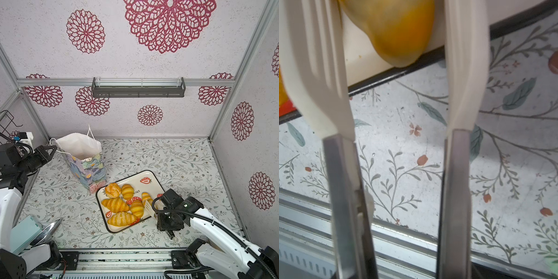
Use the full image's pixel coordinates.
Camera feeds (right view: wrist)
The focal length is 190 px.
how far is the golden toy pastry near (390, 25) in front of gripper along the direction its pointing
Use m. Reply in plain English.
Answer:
Ignoring sideways offset, the golden toy pastry near (390, 25) is ahead of the fingertips along the tool axis by 0.04 m.
